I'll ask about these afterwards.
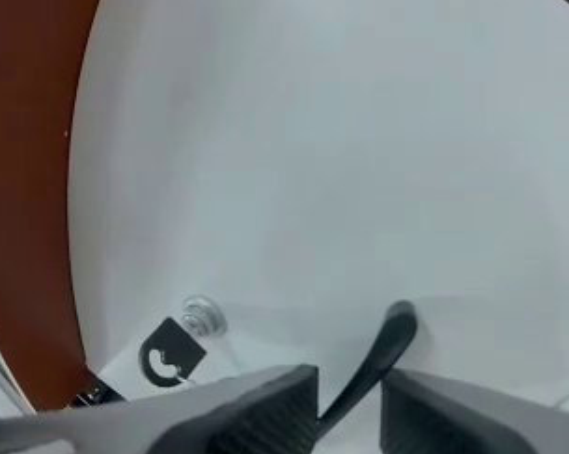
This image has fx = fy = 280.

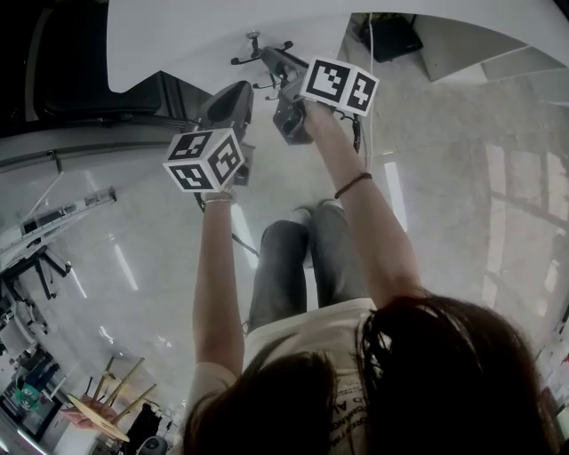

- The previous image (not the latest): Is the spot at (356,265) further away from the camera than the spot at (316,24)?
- Yes
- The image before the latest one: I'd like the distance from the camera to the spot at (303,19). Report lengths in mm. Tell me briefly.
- I'd say 75 millimeters.
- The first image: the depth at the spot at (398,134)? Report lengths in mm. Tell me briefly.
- Depth: 76 millimeters.
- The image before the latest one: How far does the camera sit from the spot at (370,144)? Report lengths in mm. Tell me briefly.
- I'd say 80 millimeters.
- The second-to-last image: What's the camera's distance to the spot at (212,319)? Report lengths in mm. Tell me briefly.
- Maybe 130 millimeters.
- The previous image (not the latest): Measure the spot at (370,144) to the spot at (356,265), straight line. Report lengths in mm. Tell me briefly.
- Straight line: 41 millimeters.
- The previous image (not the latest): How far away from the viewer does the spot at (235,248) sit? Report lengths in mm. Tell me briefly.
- Maybe 111 millimeters.
